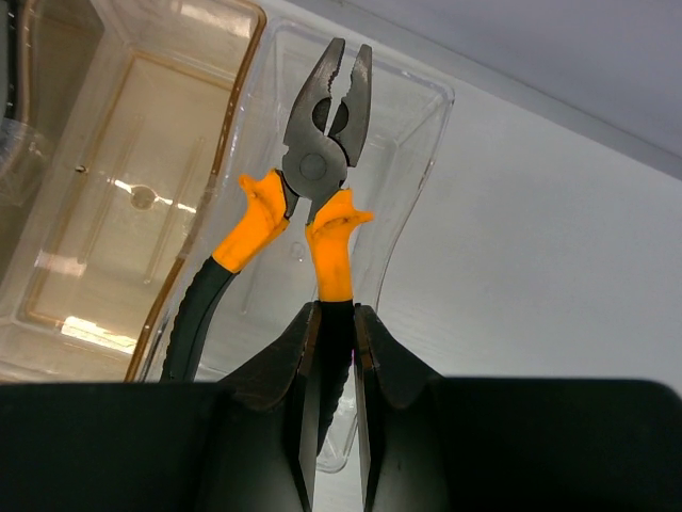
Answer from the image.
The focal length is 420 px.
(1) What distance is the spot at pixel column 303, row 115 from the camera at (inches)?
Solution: 5.2 in
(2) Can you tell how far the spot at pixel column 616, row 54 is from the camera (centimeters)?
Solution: 21.4 cm
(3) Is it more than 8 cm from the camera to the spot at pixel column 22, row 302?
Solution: yes
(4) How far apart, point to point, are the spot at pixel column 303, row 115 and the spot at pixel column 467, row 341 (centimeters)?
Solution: 16.0 cm
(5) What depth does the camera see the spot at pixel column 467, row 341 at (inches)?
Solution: 9.2 in
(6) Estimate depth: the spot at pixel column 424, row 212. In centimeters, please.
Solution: 23.6 cm
